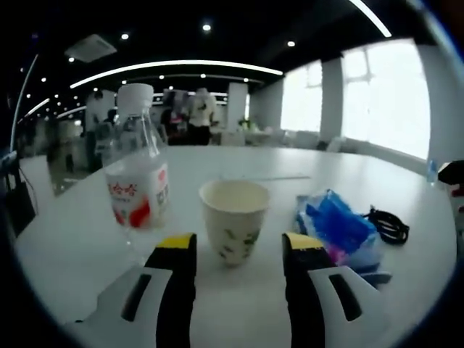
Q1. Out of point (139, 87) and point (309, 151), which is closer in? Answer in a sentence.
A1. In this photo, of point (139, 87) and point (309, 151), the one closer to the camera is point (139, 87).

Q2. the cup seen at (234, 219) or point (243, 158) nearer to camera
Answer in a sentence.
A2. Looking at the cup seen at (234, 219) and point (243, 158), the camera sits closer to the cup seen at (234, 219).

Q3. Q: distance between point (139, 87) and point (172, 142)? Answer in a sentence.
A3. Taking depth into account, point (139, 87) and point (172, 142) are 2.413 meters apart.

Q4. Where along the depth axis is point (126, 151), counting from the camera? Answer in a sentence.
A4. The estimated depth of point (126, 151) from the camera is 0.089 meters.

